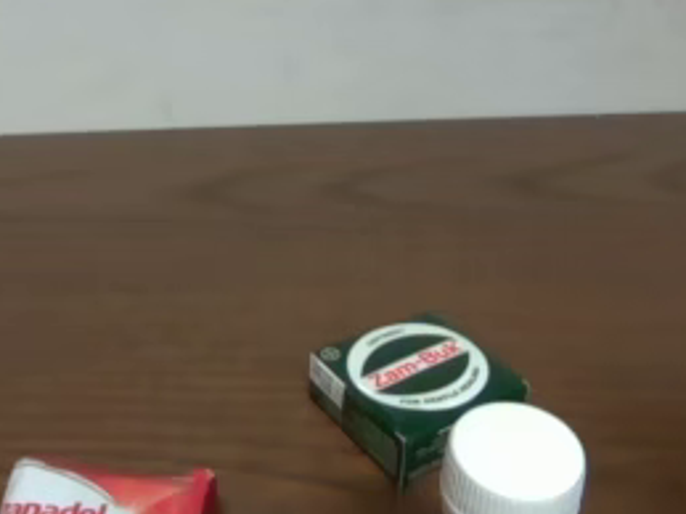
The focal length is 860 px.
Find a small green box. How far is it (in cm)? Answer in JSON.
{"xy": [406, 374], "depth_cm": 34.3}
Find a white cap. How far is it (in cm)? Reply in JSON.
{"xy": [512, 478], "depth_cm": 18.1}
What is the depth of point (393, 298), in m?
0.435
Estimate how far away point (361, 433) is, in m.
0.343
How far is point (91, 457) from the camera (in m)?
0.348
